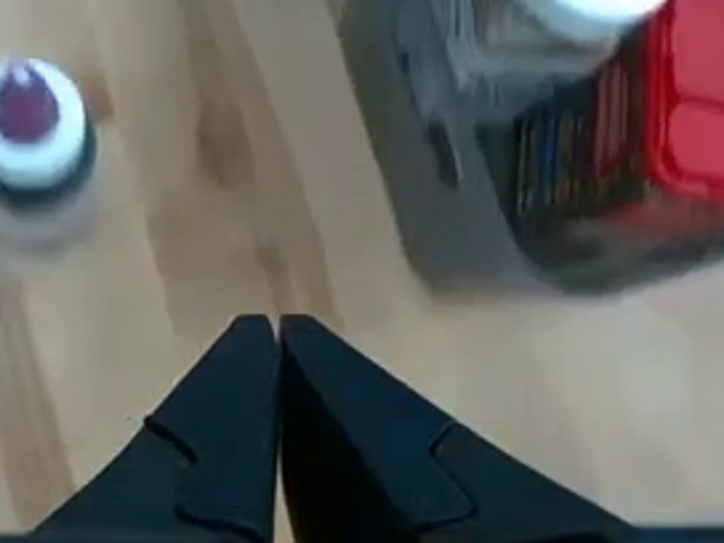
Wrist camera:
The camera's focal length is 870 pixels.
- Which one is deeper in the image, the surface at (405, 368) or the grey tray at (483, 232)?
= surface at (405, 368)
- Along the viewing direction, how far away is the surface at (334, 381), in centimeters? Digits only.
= 8.6
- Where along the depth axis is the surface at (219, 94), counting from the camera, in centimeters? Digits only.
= 30.4
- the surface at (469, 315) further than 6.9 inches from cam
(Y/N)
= Y.
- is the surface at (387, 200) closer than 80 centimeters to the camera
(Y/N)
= Y.
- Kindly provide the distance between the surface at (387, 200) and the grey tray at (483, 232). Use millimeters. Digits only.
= 70
